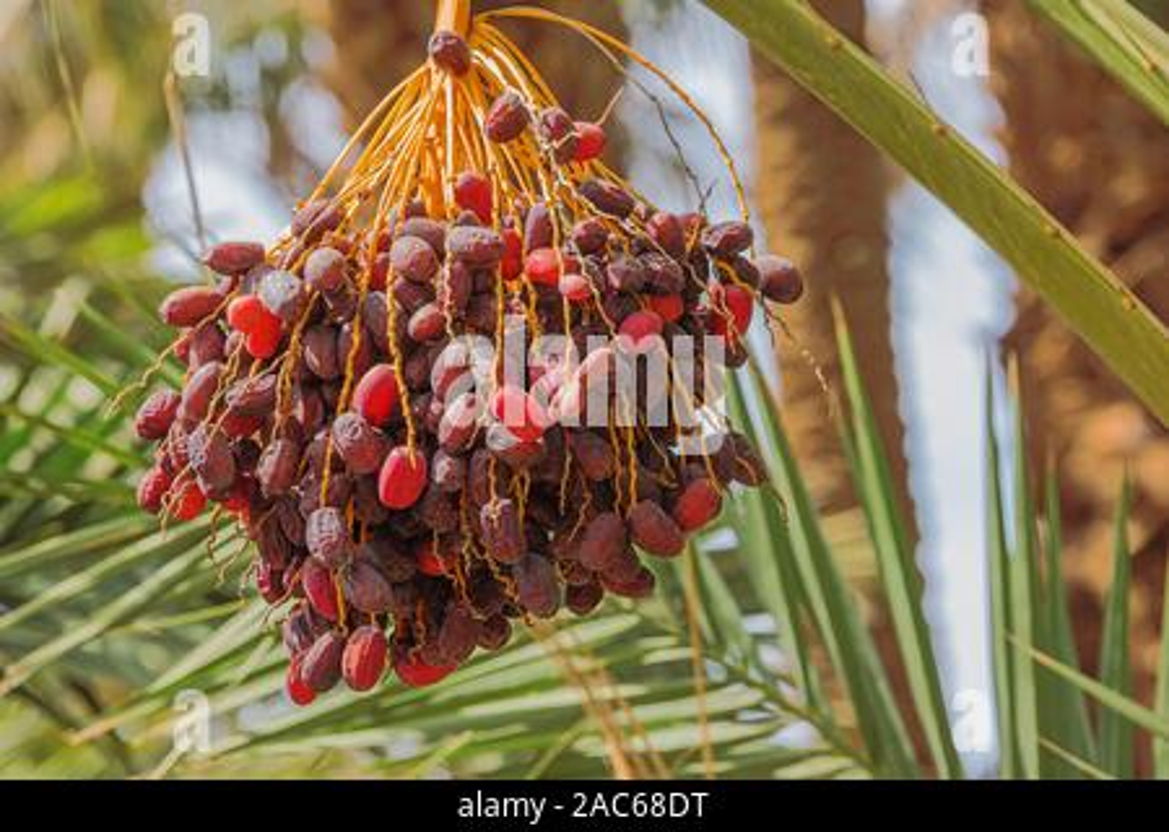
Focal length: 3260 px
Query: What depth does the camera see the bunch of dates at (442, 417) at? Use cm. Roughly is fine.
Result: About 193cm.
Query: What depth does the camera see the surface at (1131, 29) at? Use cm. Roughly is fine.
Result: About 188cm.
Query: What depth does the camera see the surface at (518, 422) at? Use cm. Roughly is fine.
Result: About 190cm.
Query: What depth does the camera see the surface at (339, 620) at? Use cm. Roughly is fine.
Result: About 200cm.
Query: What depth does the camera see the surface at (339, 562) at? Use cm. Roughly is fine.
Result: About 193cm.
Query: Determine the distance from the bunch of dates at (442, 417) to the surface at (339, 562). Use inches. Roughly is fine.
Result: About 4in.
